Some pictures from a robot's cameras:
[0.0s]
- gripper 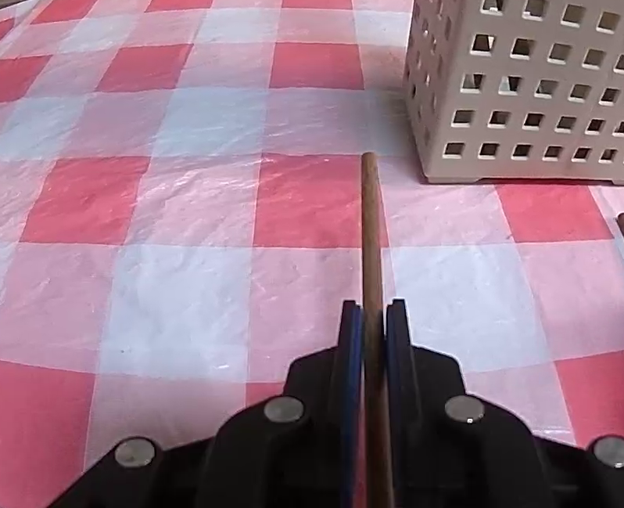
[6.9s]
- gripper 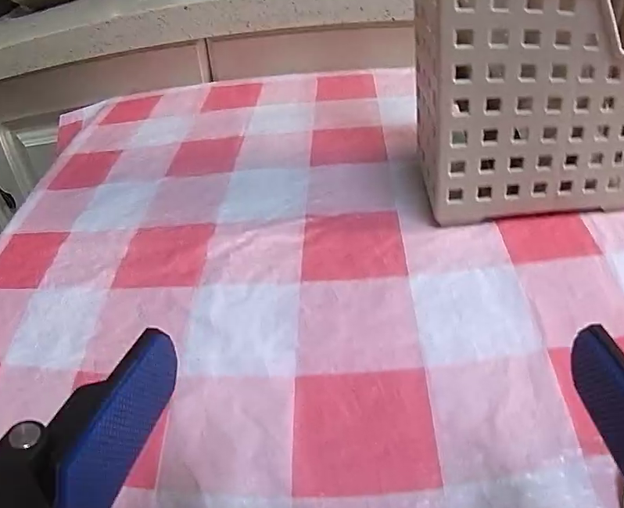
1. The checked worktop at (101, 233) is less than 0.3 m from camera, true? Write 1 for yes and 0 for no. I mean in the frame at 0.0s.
1
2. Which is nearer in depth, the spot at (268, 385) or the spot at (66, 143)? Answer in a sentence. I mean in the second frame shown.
I'd say the spot at (268, 385).
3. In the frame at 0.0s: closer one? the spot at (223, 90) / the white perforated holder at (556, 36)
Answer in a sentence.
The white perforated holder at (556, 36) is in front.
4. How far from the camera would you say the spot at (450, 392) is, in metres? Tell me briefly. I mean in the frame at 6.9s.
Close to 0.193 m.
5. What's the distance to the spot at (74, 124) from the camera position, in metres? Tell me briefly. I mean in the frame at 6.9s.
Somewhere near 0.490 m.
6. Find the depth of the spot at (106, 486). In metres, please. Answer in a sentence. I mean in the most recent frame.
I'd estimate 0.082 m.
